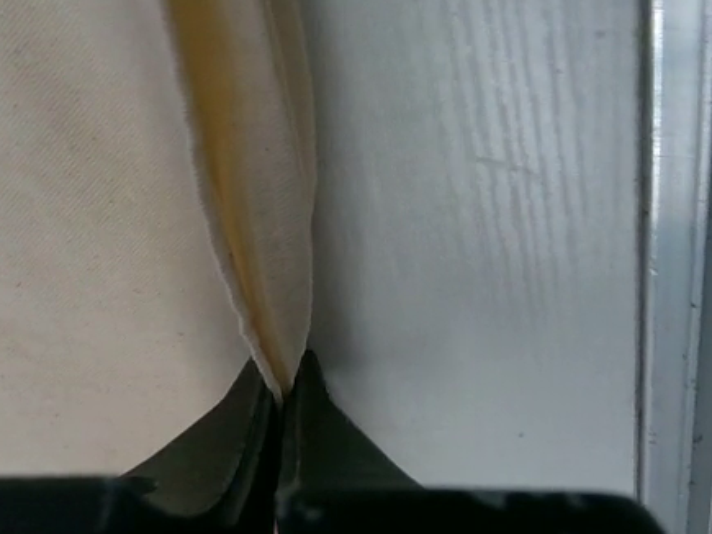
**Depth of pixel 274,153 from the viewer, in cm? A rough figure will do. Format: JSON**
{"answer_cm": 12}

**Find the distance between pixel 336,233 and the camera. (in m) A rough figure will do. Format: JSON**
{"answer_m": 0.13}

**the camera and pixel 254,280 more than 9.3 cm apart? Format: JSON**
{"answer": true}

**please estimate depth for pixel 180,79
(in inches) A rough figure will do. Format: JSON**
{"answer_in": 5}

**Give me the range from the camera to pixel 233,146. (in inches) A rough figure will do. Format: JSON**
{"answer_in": 5}

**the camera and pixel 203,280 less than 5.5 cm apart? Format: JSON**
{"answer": false}

